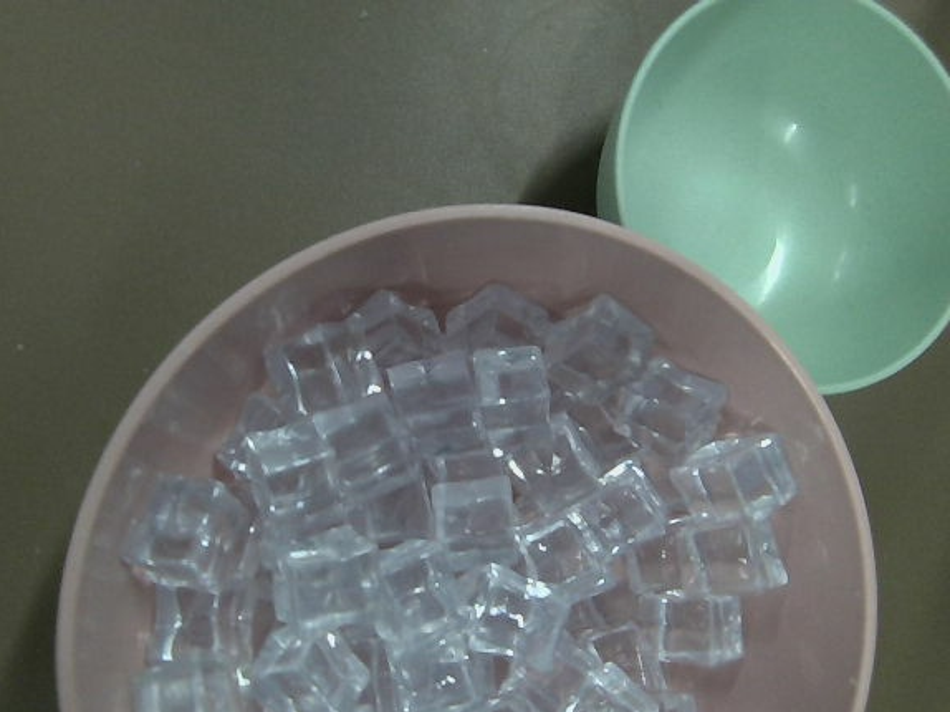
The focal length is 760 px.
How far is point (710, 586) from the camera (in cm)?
22.6
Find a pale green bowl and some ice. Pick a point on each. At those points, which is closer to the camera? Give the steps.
Pale green bowl: pixel (778, 144), depth: about 29.8 cm
Ice: pixel (191, 538), depth: about 19.6 cm
Comparison: 19.6 < 29.8
Closer to the camera: ice
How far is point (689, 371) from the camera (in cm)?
22.5
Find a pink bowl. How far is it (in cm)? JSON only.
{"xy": [782, 711], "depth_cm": 21.7}
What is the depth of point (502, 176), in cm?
28.5
